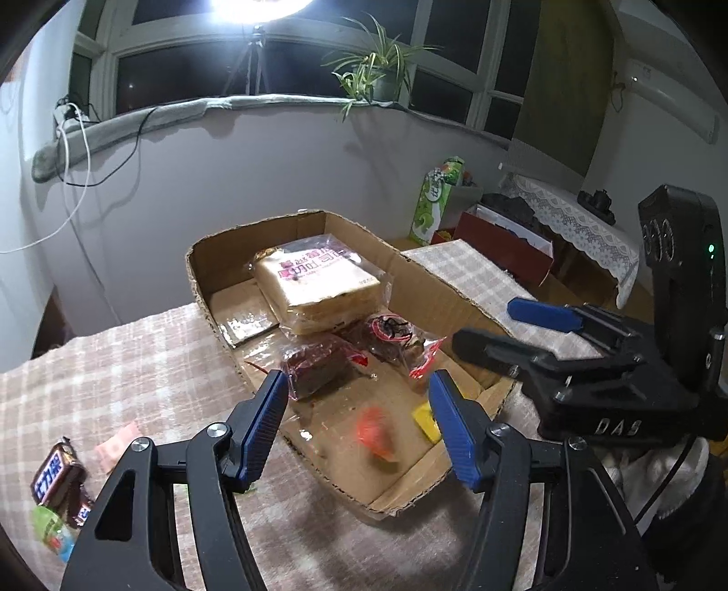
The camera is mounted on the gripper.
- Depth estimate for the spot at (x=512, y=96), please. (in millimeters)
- 1347 millimeters
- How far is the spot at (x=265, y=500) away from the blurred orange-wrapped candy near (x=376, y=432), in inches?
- 3.4 inches
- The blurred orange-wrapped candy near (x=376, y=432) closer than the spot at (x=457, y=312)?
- yes
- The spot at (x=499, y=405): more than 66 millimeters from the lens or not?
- yes
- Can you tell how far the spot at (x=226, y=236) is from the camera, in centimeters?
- 23.8 centimeters
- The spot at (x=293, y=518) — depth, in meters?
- 0.128 meters
